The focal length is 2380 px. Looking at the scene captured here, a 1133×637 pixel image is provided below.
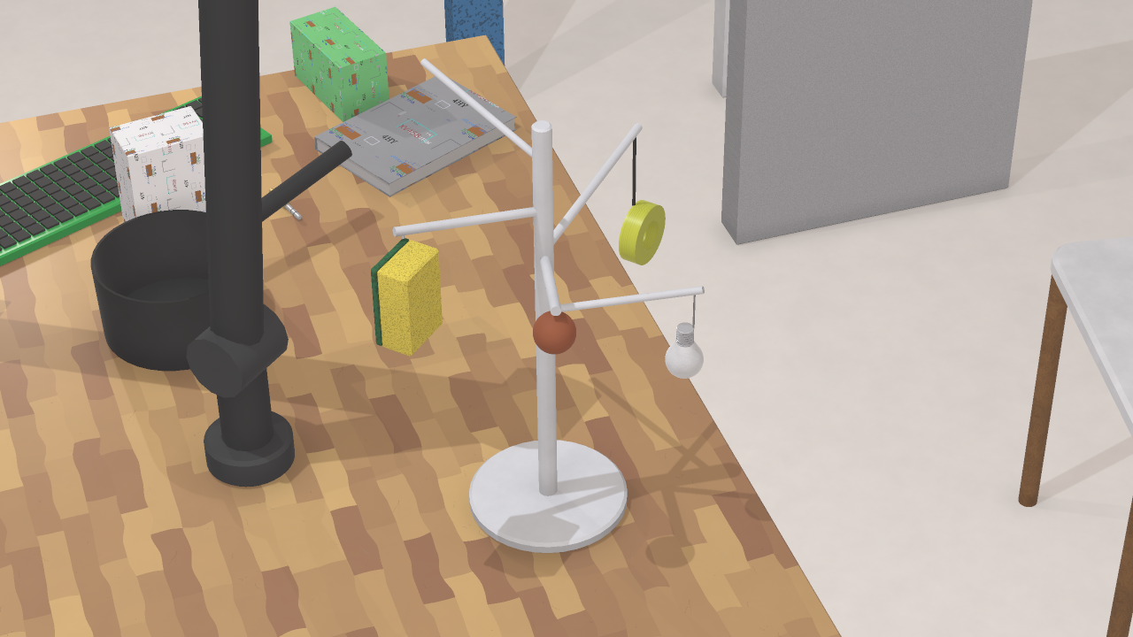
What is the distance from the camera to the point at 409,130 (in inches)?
114.29

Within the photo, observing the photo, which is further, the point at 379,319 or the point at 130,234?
the point at 130,234

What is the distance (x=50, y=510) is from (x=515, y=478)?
1.542 ft

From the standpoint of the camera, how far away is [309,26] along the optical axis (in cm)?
297.6

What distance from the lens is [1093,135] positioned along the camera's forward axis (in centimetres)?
431.1

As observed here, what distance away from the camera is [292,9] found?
468.3cm

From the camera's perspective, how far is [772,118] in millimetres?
3914

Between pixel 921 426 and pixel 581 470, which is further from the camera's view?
pixel 921 426

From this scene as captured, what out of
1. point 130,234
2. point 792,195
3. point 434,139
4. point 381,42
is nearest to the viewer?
point 130,234

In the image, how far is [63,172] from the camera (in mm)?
2848

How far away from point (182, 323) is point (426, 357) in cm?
26.4

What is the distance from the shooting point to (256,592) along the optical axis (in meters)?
2.307

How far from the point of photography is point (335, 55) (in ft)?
9.591

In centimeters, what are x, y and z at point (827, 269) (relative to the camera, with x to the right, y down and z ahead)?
(43.9, -8.3, 400.2)

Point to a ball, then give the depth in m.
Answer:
[554, 333], 2.138 m

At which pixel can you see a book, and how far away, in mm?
(414,135), 2894 mm

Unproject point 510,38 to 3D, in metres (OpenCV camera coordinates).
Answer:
(-0.108, -0.541, 4.591)

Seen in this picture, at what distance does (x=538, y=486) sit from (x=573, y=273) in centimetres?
37.5

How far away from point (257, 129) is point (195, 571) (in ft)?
1.491
